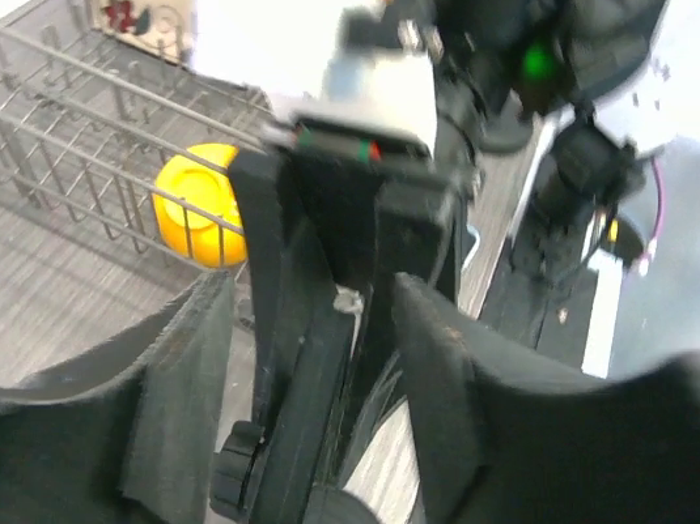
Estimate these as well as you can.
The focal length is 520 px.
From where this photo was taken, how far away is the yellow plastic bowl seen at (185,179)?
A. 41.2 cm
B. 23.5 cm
A.
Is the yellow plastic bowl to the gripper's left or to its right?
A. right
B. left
B.
